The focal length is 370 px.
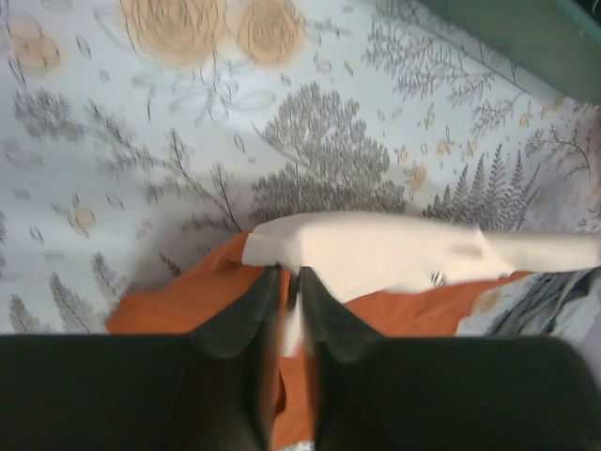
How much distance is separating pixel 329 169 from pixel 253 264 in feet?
0.27

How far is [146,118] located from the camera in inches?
6.03

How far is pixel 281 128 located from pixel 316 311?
0.12 m

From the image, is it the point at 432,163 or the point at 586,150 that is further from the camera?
the point at 586,150

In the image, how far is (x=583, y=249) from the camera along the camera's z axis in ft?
0.81

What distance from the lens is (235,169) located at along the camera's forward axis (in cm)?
18.3

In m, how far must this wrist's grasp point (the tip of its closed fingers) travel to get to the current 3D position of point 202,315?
0.06

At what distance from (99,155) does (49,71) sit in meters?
0.03

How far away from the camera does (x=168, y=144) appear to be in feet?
0.53

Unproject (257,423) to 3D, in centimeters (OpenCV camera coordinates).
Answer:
(-0.7, 4.1, 7.7)

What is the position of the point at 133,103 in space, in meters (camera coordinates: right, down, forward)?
(-0.065, -0.051, 0.148)

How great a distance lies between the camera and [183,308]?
181mm

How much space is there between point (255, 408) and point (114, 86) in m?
0.13

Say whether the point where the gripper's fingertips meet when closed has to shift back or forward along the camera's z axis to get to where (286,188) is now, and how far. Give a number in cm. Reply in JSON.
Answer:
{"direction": "forward", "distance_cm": 5.4}

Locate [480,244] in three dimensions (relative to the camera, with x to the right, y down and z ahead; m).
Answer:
(0.113, 0.010, 0.221)

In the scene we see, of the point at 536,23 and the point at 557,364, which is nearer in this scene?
the point at 557,364

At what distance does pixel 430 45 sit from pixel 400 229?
11.0 centimetres

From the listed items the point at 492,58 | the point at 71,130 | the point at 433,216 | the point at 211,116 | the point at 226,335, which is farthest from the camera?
the point at 433,216

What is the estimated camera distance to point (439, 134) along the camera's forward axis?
24.4 centimetres

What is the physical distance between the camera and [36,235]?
0.499 ft

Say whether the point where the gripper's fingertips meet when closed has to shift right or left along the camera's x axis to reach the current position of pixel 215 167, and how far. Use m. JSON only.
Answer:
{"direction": "left", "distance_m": 0.036}

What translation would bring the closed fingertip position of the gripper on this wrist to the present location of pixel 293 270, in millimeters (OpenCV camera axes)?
(1, -1, 1)

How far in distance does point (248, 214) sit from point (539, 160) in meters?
0.28

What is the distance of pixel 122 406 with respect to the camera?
0.098 ft

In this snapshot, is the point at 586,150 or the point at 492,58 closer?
the point at 492,58

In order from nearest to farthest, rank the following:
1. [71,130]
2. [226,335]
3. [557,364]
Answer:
[557,364], [226,335], [71,130]

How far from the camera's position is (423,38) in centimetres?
20.4
